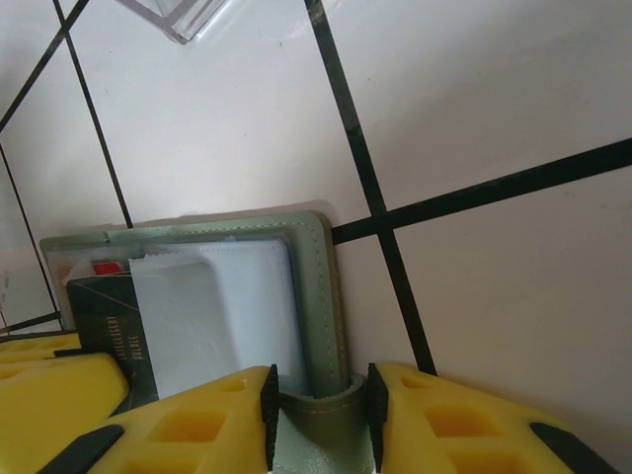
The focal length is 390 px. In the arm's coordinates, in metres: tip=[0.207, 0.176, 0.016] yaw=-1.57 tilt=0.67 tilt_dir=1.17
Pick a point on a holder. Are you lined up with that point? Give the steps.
Holder: at (316, 286)
Going straight down, the gripper lands at: (330, 380)
Offset right in the image ~ -0.004 m
Offset up in the image ~ 0.023 m
Image right, in the arm's axes = (cos(yaw), sin(yaw)) = (cos(-1.57), sin(-1.57)) = (0.001, -1.000)
Image up, in the arm's axes = (-sin(yaw), cos(yaw)) = (1.000, 0.001)
Move = offset right * image right + offset up * image up = -0.004 * (0.001, -1.000) + 0.023 * (1.000, 0.001) = (0.023, 0.004) m
Goal = tip + move = (0.207, 0.176) + (0.023, 0.004) = (0.230, 0.180) m
Distance to move = sqrt(0.023**2 + 0.004**2) = 0.023 m
Lined up (within 0.02 m)? 0.023 >= 0.02, so no
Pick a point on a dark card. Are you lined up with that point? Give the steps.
Dark card: at (104, 326)
Going straight down, the gripper lands at: (330, 380)
Offset right in the image ~ -0.077 m
Offset up in the image ~ 0.001 m
Image right, in the arm's axes = (cos(yaw), sin(yaw)) = (cos(-1.57), sin(-1.57)) = (0.001, -1.000)
Image up, in the arm's axes = (-sin(yaw), cos(yaw)) = (1.000, 0.001)
Move = offset right * image right + offset up * image up = -0.077 * (0.001, -1.000) + 0.001 * (1.000, 0.001) = (0.001, 0.077) m
Goal = tip + move = (0.207, 0.176) + (0.001, 0.077) = (0.208, 0.253) m
Distance to move = sqrt(0.001**2 + 0.077**2) = 0.077 m
Lined up (within 0.02 m)? 0.077 >= 0.02, so no
